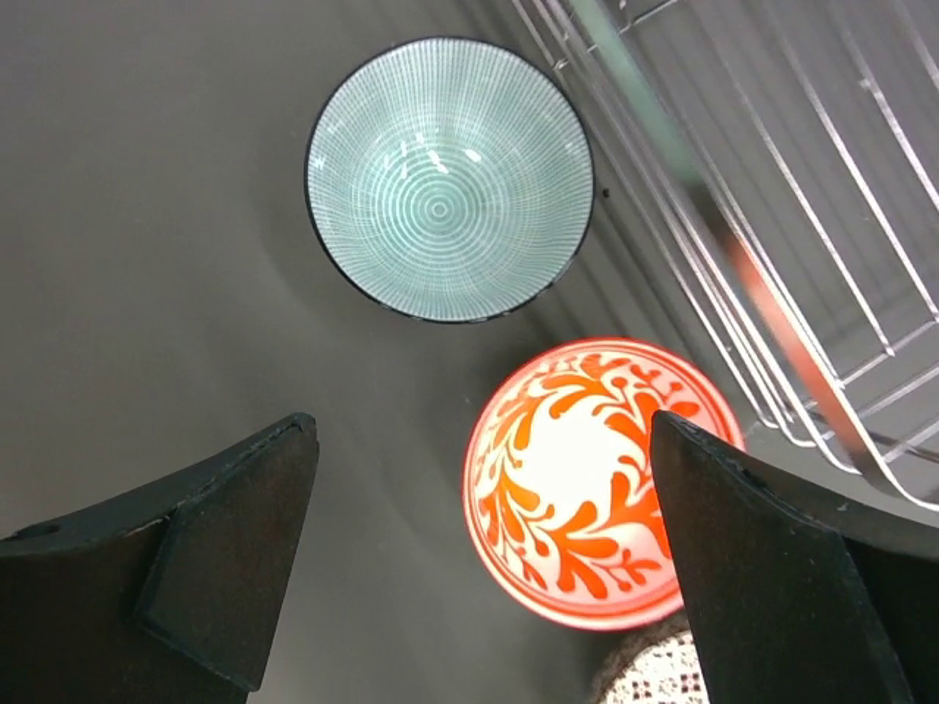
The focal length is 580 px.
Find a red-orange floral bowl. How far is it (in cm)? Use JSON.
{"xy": [562, 512], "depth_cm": 26.6}
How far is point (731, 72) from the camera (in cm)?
28.8
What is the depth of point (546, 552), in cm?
25.4
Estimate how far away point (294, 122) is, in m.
0.273
